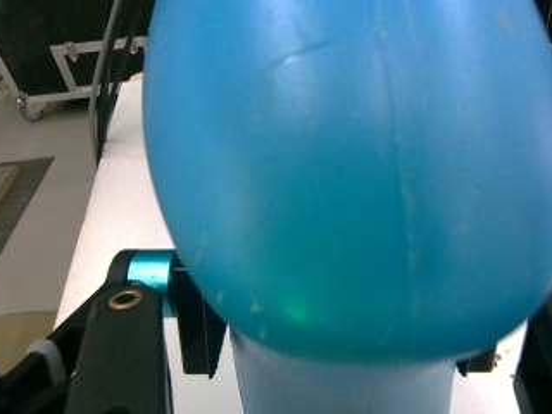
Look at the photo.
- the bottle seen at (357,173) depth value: 1.8 inches
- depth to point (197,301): 3.3 inches
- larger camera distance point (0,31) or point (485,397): point (0,31)
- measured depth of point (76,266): 10.7 inches
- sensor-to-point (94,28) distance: 58.4 inches
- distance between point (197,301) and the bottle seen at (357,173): 2.1 inches
